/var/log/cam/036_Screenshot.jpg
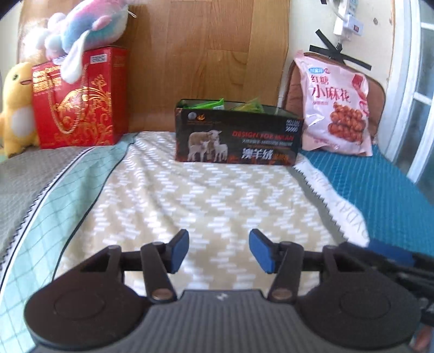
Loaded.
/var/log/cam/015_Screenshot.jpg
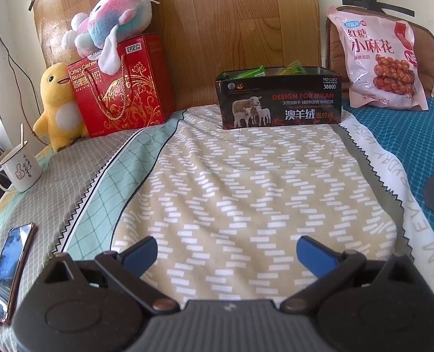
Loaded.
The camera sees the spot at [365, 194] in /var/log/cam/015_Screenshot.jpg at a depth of 18.8 cm.
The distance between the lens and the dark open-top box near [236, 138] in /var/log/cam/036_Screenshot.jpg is 29.3 cm.
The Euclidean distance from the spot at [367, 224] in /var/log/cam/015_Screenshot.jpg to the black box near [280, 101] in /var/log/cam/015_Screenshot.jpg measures 22.6 cm.
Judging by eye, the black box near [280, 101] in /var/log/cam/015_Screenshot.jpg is 31.9 cm from the camera.
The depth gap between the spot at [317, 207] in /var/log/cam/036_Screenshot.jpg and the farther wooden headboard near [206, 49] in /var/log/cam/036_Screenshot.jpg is 12.7 cm.
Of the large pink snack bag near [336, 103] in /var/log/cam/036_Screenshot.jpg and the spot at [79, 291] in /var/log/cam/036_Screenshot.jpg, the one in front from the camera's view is the spot at [79, 291] in /var/log/cam/036_Screenshot.jpg.
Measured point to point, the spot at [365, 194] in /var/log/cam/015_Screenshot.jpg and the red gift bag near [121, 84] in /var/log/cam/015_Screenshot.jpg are 45.7 cm apart.
